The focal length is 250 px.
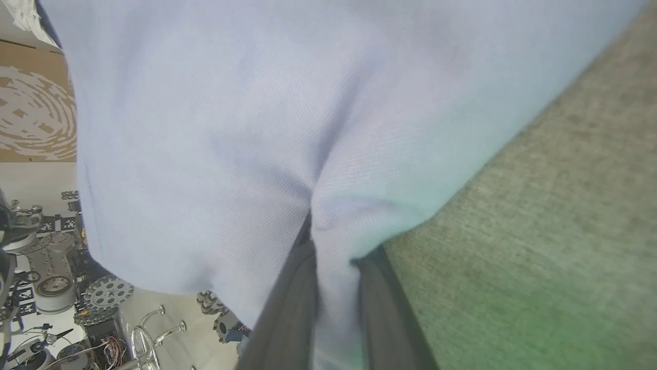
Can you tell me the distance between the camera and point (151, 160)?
4.89 inches
